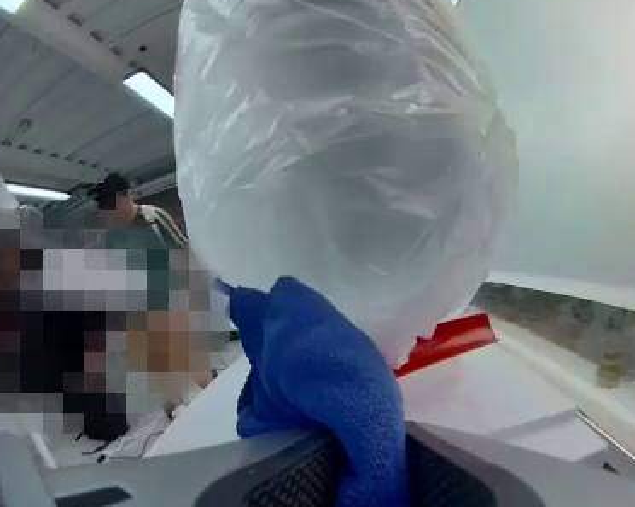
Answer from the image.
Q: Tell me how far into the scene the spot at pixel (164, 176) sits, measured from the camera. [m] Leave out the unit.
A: 4.02
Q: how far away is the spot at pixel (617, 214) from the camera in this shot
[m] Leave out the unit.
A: 0.33
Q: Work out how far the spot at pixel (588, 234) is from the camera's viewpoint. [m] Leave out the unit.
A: 0.43
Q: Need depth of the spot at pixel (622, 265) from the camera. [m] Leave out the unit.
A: 0.32
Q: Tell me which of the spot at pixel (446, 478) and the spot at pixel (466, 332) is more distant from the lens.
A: spot at pixel (466, 332)
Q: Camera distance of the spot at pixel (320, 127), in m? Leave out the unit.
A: 0.12
